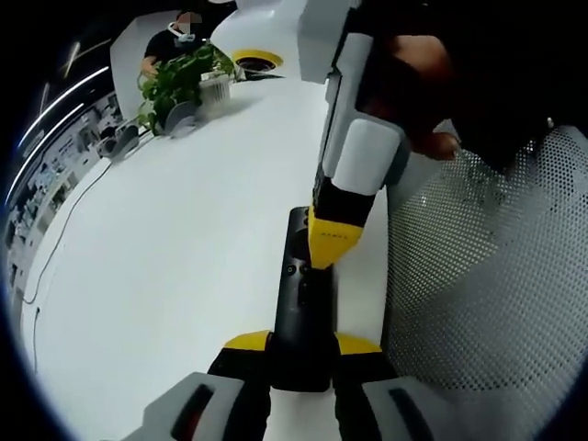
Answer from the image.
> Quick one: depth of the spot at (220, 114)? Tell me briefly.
The spot at (220, 114) appears at a camera distance of 44.6 centimetres.
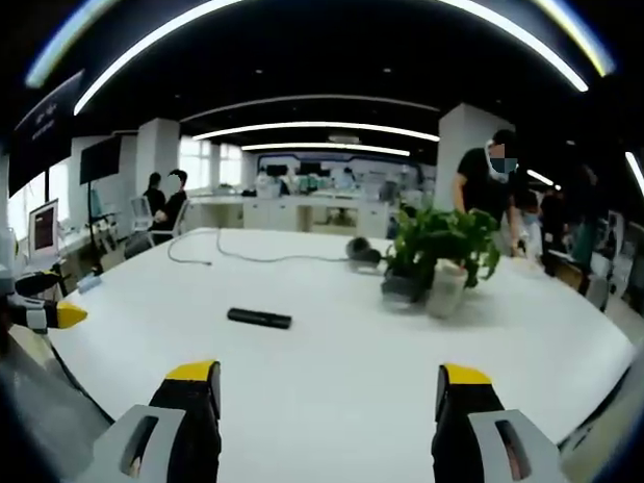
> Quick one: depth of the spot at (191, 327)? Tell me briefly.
The spot at (191, 327) appears at a camera distance of 39.3 centimetres.
